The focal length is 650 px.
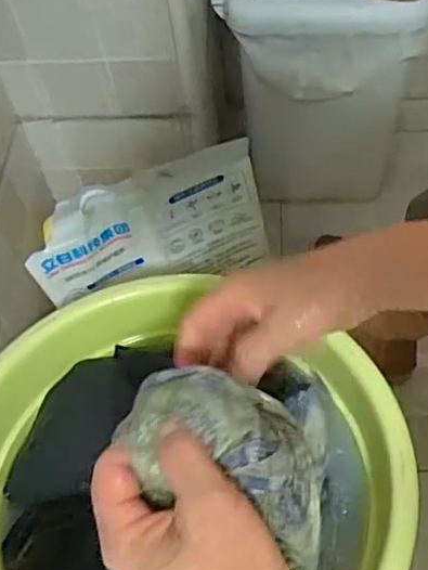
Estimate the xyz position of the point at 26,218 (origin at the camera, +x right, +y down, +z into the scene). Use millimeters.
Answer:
(-222, -78, 796)

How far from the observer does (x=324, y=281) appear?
38.5 cm

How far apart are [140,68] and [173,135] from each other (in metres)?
0.092

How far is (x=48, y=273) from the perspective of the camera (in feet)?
2.369

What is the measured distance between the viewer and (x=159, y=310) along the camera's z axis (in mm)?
586

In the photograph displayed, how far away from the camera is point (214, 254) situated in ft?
2.602

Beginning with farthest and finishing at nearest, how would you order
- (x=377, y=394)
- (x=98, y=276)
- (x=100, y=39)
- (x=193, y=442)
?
(x=98, y=276) > (x=100, y=39) > (x=377, y=394) > (x=193, y=442)

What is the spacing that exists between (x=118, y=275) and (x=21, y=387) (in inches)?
9.26

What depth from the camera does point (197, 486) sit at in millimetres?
273

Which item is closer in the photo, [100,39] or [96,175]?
[100,39]

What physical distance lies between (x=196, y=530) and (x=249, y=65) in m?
0.672

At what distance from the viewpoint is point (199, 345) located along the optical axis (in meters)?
0.418

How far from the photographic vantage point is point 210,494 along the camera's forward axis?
0.269 metres

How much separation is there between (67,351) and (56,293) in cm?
17.7

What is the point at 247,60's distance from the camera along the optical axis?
0.812 metres

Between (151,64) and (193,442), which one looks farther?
(151,64)

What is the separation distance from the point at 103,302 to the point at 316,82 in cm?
44.5

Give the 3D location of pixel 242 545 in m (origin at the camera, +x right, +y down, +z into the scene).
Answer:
(0.011, 0.106, 0.259)

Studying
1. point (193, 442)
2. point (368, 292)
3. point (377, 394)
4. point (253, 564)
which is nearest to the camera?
point (253, 564)

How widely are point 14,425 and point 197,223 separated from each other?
32.0cm

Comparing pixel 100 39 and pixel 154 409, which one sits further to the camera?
pixel 100 39

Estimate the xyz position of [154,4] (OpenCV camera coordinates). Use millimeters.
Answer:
(-56, -269, 652)

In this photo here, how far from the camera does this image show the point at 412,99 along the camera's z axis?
3.684 feet
